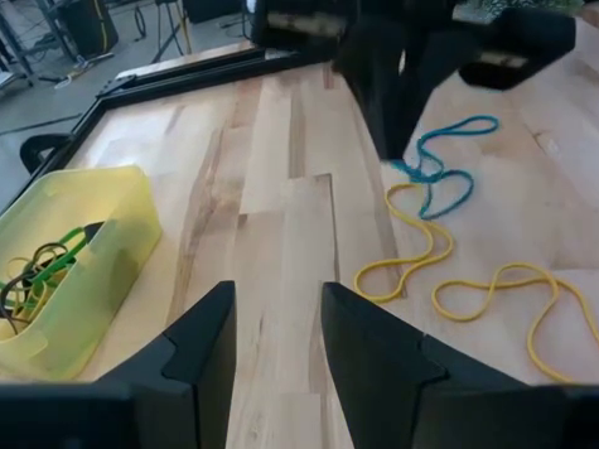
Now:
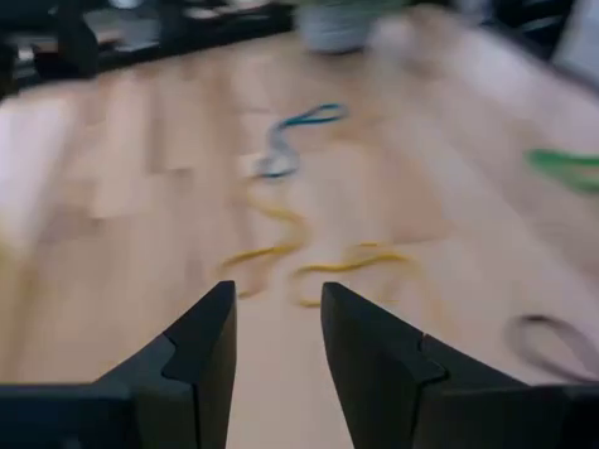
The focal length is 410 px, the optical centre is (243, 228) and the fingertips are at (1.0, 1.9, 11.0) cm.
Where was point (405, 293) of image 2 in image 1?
[563, 319]
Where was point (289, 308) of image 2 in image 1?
[427, 317]
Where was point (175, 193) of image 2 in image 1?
[317, 198]
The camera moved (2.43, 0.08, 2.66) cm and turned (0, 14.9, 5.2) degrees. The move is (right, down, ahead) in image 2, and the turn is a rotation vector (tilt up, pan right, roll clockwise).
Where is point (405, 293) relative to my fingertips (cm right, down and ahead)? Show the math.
Match in image 1: (563, 319)
Lens distortion: small, but there's too little parallax to triangulate reliably
Depth by eye: about 24.6 cm
Right of the camera = (x - centre x) * depth / focal length = (405 - 243) * 24.6 / 410 = 9.7 cm
Down from the camera = (y - centre y) * depth / focal length = (293 - 228) * 24.6 / 410 = 3.9 cm
From the fingertips = (right, down, depth) - fingertips = (9.7, 3.9, 24.6) - (1.0, 1.9, 11.0) = (8.7, 2.0, 13.6) cm
If I closed now, would that point be between the fingertips? no
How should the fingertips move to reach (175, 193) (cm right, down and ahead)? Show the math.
Match in image 1: (317, 198)
Lens distortion: small
Corrected for the turn = (317, 198) rotated by (0, -14.9, -5.2) degrees = (207, 197)
Disparity in x = 207 - 175 = 32 px
Pixels from centre = 207 - 243 = -36 px
Depth = (focal length * move right - pixels from centre * move ahead) / disparity = (410 * 2.43 - (-36) * 2.66) / 32 = (996.3 - (-95.76)) / 32 = 1092.06 / 32 = 34.1 cm
Right of the camera = (x - centre x) * depth / focal length = (175 - 243) * 34.1 / 410 = -5.7 cm
Down from the camera = (y - centre y) * depth / focal length = (193 - 228) * 34.1 / 410 = -2.9 cm
From the fingertips = (right, down, depth) - fingertips = (-5.7, -2.9, 34.1) - (1.0, 1.9, 11.0) = (-6.7, -4.8, 23.1) cm
If I closed now, would that point be between the fingertips? no
